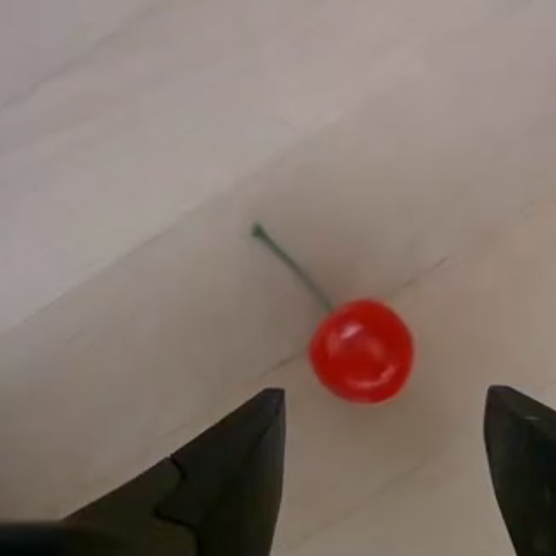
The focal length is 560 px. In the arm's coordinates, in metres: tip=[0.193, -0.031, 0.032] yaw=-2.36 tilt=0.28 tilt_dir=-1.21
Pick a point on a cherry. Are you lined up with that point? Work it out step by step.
Cherry: at (362, 350)
Going straight down, the gripper lands at: (351, 387)
Offset right in the picture ≈ 0.003 m
Offset up in the picture ≈ 0.008 m
Picture right, in the arm's axes = (cos(yaw), sin(yaw)) = (cos(-2.36), sin(-2.36)) = (-0.710, -0.704)
Picture up, in the arm's axes = (-sin(yaw), cos(yaw)) = (0.704, -0.710)
Move = offset right × picture right + offset up × picture up = 0.003 × (-0.710, -0.704) + 0.008 × (0.704, -0.710) = (0.004, -0.008) m
Goal = tip + move = (0.193, -0.031) + (0.004, -0.008) = (0.197, -0.039) m
Distance to move = √(0.004² + (-0.008)²) = 0.009 m
Lined up (within 0.02 m)? 0.009 < 0.02, so yes
